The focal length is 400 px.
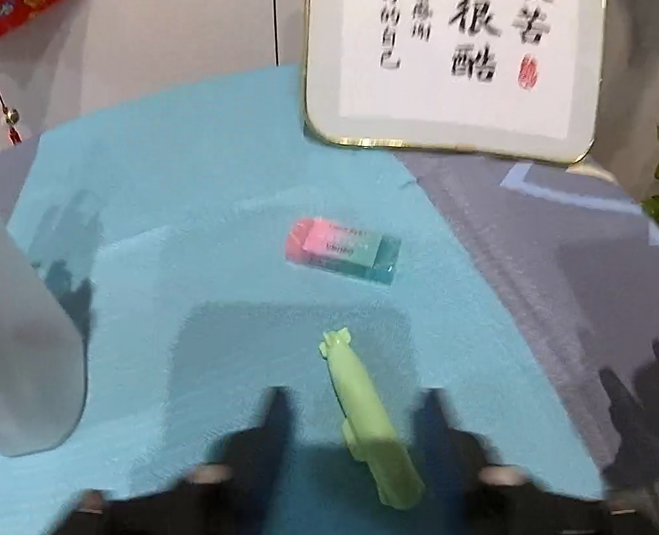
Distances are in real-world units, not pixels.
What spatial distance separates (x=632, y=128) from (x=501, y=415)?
0.721 m

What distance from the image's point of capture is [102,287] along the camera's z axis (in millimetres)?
168

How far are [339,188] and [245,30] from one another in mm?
384

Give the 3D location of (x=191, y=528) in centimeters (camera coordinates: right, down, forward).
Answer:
(-2.6, 4.6, 5.8)

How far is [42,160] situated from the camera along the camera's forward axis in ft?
0.808

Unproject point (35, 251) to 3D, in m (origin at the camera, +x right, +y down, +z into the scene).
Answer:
(-0.169, -0.013, 0.184)

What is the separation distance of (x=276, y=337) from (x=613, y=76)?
2.699 feet

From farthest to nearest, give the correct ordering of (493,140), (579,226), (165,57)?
(165,57) > (493,140) > (579,226)

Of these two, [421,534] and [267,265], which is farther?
[267,265]

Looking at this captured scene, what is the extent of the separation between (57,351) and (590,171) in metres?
0.316

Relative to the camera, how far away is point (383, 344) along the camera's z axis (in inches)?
5.89

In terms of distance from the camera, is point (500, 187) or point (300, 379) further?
point (500, 187)

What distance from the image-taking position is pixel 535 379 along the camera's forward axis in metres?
0.138

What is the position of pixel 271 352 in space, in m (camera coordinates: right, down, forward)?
(-0.022, 0.032, 0.148)

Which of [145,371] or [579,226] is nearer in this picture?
[145,371]

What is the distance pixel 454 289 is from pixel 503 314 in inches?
0.94

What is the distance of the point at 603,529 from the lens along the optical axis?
0.160 ft

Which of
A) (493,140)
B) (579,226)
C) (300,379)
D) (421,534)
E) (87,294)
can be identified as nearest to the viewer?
(421,534)

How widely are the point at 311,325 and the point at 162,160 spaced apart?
15.2 cm

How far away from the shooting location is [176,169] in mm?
222

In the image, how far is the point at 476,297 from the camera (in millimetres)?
163

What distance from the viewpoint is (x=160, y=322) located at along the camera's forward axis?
0.512 feet

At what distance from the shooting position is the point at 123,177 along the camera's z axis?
0.221 meters
